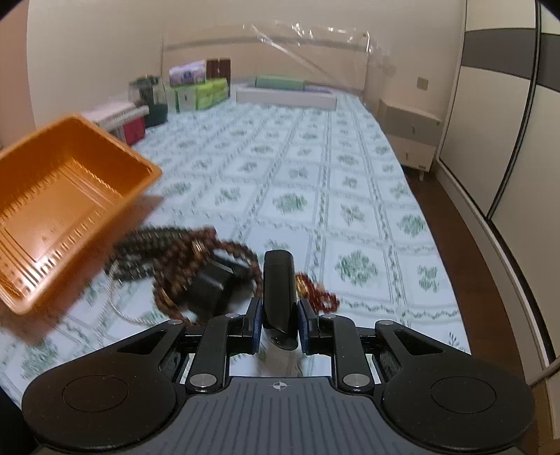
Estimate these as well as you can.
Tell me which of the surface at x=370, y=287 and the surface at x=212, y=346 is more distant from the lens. the surface at x=370, y=287
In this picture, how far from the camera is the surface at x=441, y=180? 1628 mm
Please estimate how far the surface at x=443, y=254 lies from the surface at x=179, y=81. 1349 mm
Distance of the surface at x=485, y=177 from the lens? 1121 mm
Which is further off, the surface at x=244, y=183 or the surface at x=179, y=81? the surface at x=179, y=81
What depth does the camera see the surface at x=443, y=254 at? 1073 mm
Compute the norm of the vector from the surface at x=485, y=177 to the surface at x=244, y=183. 1456 mm
